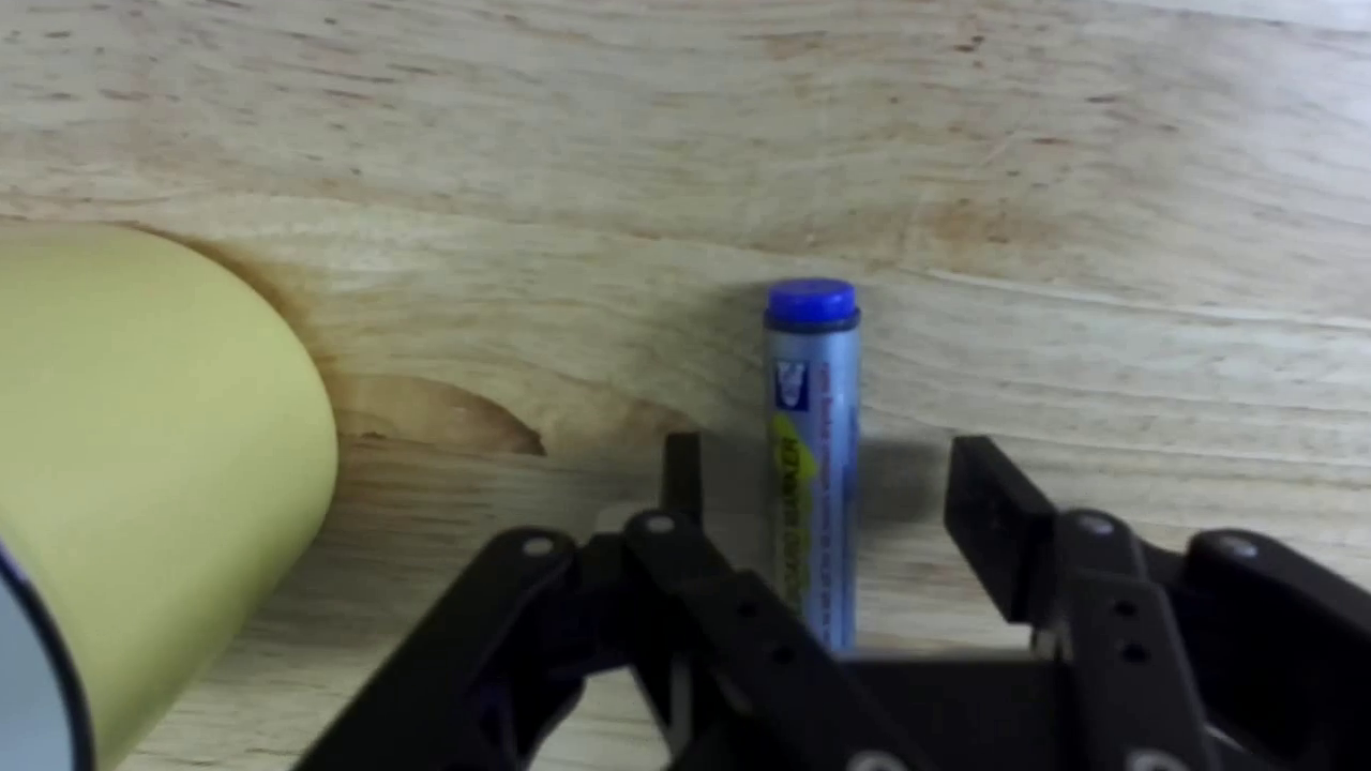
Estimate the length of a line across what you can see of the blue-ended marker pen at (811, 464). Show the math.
True span ~ 1.7 cm
Opposite edges: (771, 464), (856, 464)
Span in pixels = 856 - 771 = 85 px
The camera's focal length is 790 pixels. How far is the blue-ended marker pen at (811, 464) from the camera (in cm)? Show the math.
Distance = focal length * true span / span in pixels = 790 * 1.7 / 85 = 15.8 cm
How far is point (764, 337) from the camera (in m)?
0.153
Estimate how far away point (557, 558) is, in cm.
11.4
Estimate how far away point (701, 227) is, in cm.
15.8
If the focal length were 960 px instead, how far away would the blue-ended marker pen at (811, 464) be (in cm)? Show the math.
Distance = focal length * true span / span in pixels = 960 * 1.7 / 85 = 19.2 cm
